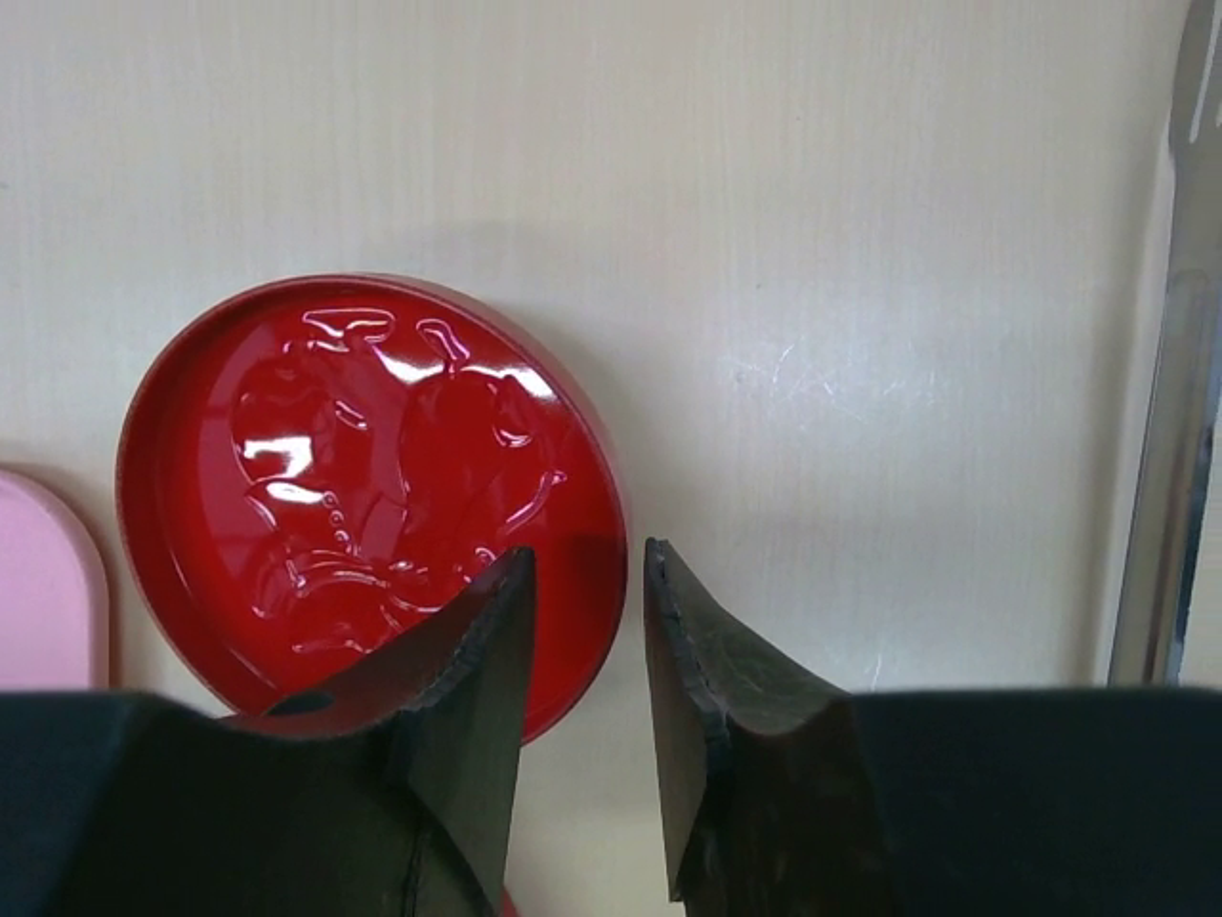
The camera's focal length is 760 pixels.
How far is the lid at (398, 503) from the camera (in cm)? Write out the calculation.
Physical span ≈ 11.0 cm
Endpoints: (117, 477), (623, 525)
Apparent span = √((623 - 117)² + (525 - 477)²) = 508 px
Distance from the camera = focal length · physical span / apparent span = 760 · 11.0 / 508 = 16.5 cm
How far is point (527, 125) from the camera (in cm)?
18.3
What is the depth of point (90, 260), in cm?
19.0
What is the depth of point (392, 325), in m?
0.154
